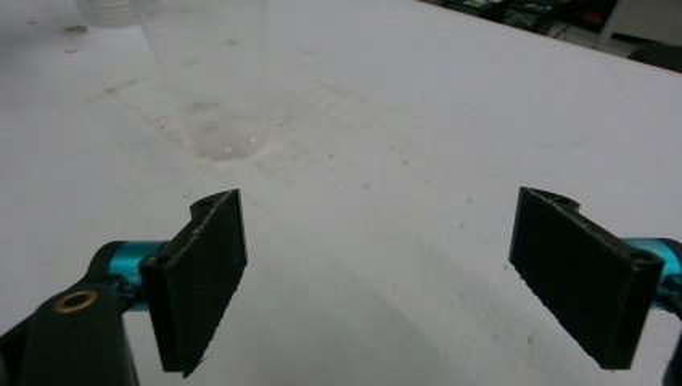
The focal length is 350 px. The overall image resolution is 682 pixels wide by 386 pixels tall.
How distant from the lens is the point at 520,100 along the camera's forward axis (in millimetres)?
270

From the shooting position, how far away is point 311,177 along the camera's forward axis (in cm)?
19.8

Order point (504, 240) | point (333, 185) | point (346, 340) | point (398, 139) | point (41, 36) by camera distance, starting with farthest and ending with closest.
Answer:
1. point (41, 36)
2. point (398, 139)
3. point (333, 185)
4. point (504, 240)
5. point (346, 340)

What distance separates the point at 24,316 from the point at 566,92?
1.178 ft

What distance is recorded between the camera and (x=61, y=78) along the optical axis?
26.7 cm

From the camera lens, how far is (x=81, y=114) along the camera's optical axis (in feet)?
0.77

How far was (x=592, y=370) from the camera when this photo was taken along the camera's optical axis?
5.07 inches

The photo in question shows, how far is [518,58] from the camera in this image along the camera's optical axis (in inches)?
12.92

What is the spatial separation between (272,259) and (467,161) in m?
0.13

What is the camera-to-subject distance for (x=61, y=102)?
0.24m

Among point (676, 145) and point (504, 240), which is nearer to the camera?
point (504, 240)

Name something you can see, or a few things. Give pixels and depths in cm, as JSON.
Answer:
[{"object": "cup", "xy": [217, 82], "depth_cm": 17.5}]

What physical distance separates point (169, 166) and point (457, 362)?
0.577 ft

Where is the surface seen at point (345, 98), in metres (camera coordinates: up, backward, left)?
(0.070, -0.261, -0.003)

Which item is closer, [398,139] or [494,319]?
[494,319]

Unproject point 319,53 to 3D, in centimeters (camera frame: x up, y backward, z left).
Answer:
(12.6, -31.6, 1.9)

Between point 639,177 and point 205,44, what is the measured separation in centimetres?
25.4

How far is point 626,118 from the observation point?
0.845ft
